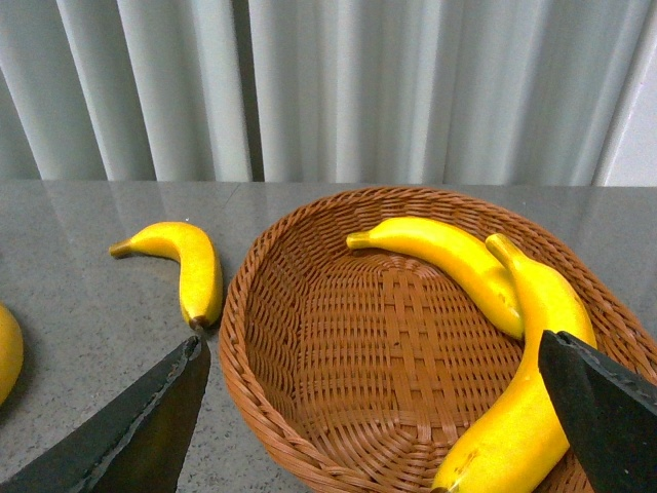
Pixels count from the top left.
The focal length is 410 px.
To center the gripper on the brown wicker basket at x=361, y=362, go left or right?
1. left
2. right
2
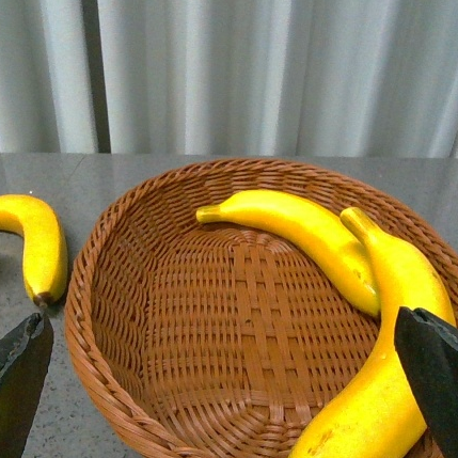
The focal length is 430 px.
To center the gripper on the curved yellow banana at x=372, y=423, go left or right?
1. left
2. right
2
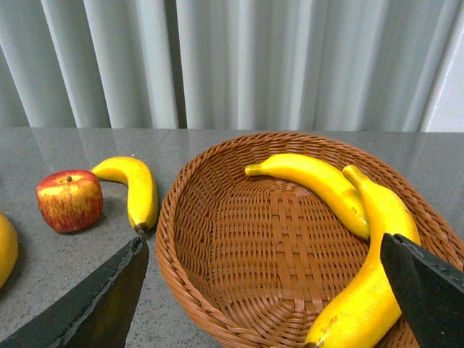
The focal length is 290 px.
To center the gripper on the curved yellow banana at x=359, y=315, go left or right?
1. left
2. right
2
